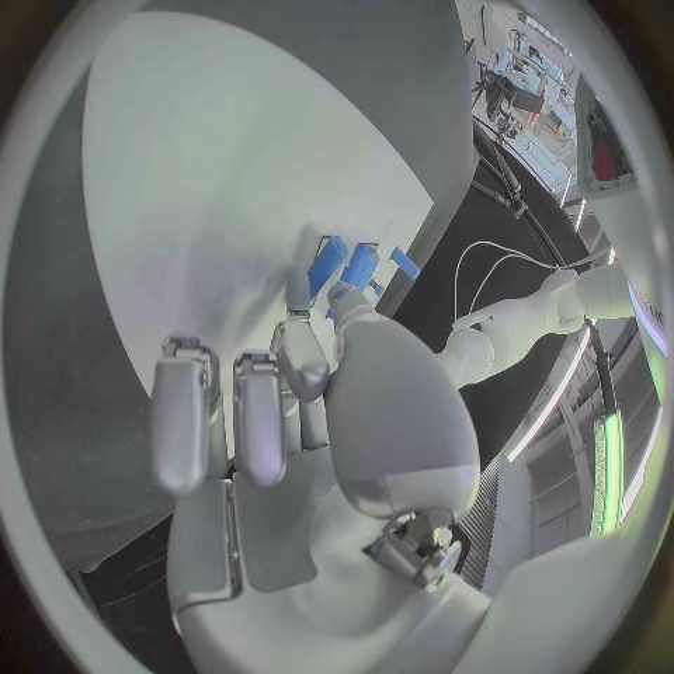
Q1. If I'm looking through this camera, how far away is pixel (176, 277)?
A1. 6.7 centimetres

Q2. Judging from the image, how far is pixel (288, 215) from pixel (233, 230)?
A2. 3.2 centimetres

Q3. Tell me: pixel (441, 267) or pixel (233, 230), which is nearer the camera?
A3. Pixel (233, 230)

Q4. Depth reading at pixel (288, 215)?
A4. 9.5 centimetres

